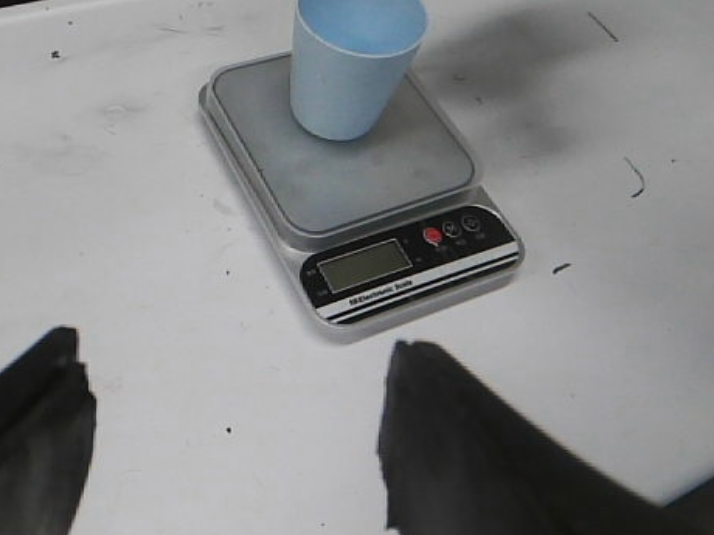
- For 'the gripper does not have the cup on its ___ side' to be accurate in the camera view, which word goes in the blank, right or left?
- left
- After mirroring the image top-to-bottom, on which side of the gripper, left or right, would the cup sit?
- right
